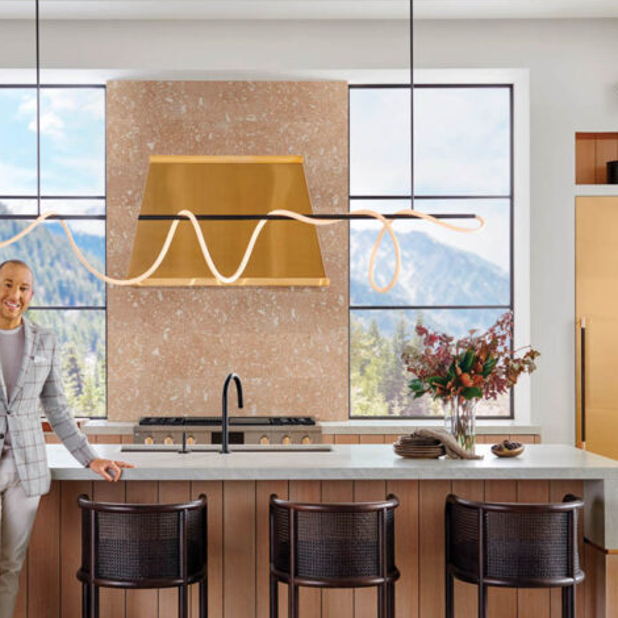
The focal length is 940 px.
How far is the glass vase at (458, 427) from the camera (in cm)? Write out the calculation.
Opposite edges: (473, 398), (473, 456)
Real size ≈ 24.9 cm
Size in pixels = 456 - 398 = 58 px
Depth = focal length × real size / size in pixels = 940 × 24.9 / 58 = 403.6 cm
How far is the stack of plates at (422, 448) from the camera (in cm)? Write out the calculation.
Opposite edges: (393, 447), (444, 447)
Real size ≈ 21.3 cm
Size in pixels = 444 - 393 = 51 px
Depth = focal length × real size / size in pixels = 940 × 21.3 / 51 = 392.6 cm
